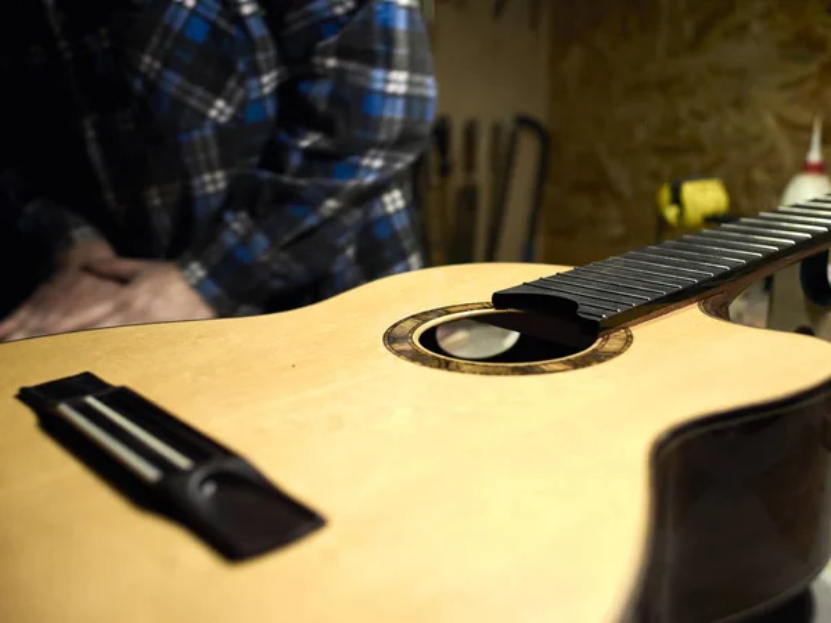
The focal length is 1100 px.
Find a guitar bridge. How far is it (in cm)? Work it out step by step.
Position in the image: (171, 467)
Edges: (21, 389), (295, 539)
Size in the image = √((295 − 21)² + (539 − 389)²) = 312 px
Real size ≈ 15.0 cm
Depth = focal length × real size ÷ size in the image = 1100 × 15.0 ÷ 312 = 52.9 cm
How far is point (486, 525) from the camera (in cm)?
50.5
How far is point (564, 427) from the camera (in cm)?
55.6
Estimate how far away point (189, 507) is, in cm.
50.8
